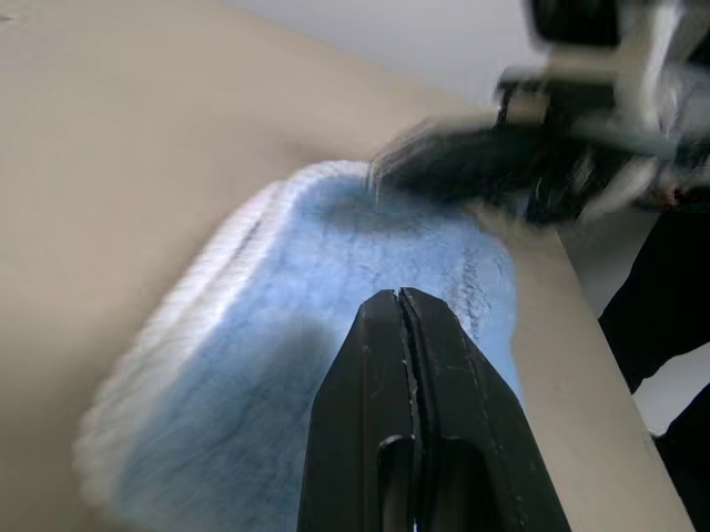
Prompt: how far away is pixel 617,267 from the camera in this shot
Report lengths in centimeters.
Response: 92.9 cm

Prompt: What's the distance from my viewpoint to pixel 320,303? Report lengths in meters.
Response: 0.143 m

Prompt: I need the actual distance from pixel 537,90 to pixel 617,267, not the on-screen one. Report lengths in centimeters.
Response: 88.9 cm

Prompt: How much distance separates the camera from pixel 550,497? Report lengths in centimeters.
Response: 5.5 cm

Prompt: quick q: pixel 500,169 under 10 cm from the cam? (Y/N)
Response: N

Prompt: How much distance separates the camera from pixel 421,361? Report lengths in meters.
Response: 0.068 m

